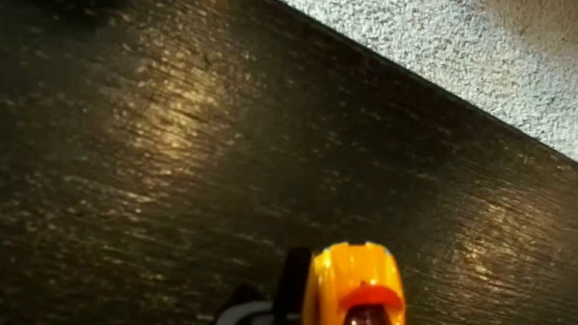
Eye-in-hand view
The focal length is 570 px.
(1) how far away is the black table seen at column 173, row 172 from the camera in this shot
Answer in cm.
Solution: About 16.8 cm
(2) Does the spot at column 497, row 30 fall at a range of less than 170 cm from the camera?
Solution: Yes
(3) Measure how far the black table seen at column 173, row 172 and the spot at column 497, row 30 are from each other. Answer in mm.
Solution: About 863 mm
